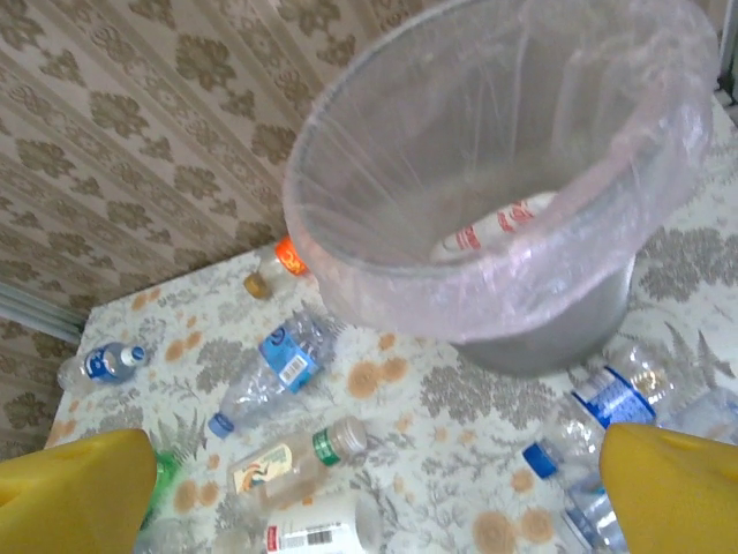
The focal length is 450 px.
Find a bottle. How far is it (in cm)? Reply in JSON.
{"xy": [288, 470], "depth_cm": 48.2}
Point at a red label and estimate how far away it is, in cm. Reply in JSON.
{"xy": [272, 531], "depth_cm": 44.6}
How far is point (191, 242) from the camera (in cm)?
77.4
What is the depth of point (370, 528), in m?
0.447
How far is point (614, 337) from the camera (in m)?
0.452
